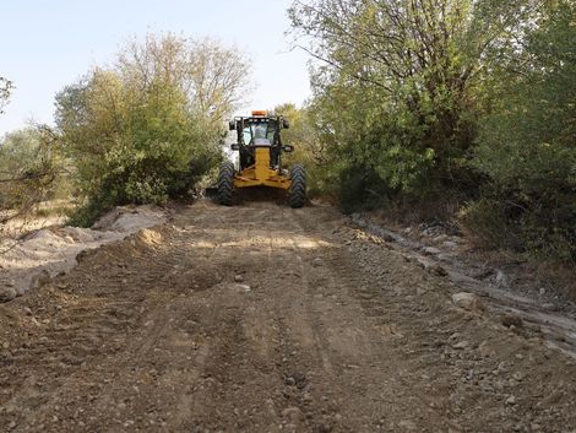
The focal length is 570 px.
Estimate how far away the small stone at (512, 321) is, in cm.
509.4
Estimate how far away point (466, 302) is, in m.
5.727
